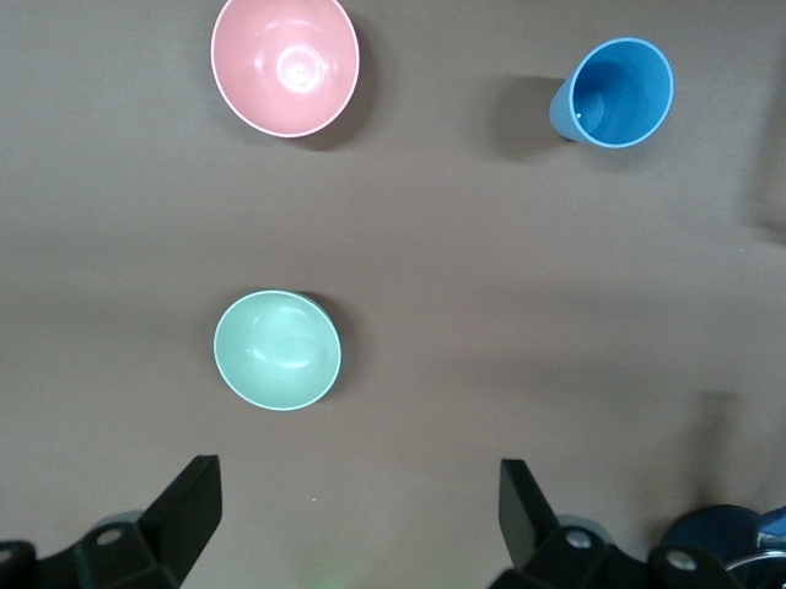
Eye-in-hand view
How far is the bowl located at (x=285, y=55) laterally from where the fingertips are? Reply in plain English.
That's 3.7 inches to the left.

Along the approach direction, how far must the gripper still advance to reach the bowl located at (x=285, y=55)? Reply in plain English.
Something like 13.1 inches.

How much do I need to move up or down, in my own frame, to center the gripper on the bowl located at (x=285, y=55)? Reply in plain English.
About 10.2 inches up.

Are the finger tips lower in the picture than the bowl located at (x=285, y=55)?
Yes.

